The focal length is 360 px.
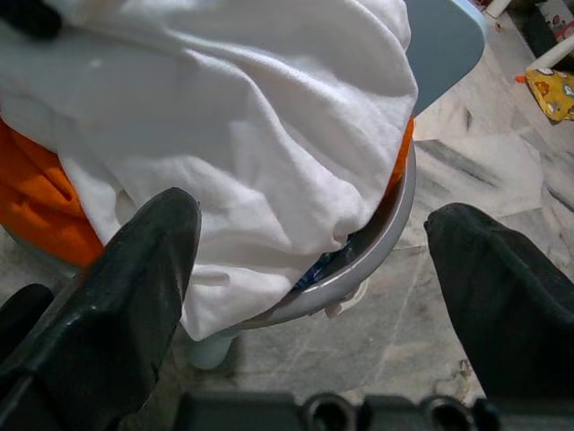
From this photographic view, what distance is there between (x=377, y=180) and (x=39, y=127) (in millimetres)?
171

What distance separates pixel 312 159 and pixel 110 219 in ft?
0.347

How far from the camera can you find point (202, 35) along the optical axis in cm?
15.7

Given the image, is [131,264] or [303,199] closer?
[131,264]

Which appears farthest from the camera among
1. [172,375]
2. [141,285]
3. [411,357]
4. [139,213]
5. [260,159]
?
[411,357]

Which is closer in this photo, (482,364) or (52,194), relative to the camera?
(482,364)

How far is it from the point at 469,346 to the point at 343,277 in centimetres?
15.7

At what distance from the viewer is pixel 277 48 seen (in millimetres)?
174

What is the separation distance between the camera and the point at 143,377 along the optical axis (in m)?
0.071

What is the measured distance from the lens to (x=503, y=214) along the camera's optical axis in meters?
1.182

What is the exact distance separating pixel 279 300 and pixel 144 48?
0.138 meters

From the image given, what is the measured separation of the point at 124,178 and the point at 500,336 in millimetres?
166

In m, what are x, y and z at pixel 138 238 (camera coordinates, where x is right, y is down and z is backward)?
(-0.029, 0.005, -0.072)

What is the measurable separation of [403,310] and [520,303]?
0.919 m

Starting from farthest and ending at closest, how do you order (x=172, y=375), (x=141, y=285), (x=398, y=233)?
(x=172, y=375), (x=398, y=233), (x=141, y=285)

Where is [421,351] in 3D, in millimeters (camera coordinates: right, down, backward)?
(328, 336, -888)

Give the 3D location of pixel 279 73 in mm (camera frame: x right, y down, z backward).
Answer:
(-3, -64, -169)

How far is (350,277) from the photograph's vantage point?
0.806 ft

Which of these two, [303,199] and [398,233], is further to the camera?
[398,233]

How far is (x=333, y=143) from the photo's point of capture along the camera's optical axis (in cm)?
18.8

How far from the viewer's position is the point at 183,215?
8.7 cm

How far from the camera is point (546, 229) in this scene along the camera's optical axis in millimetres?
1211

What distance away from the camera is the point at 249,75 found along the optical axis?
0.546 ft
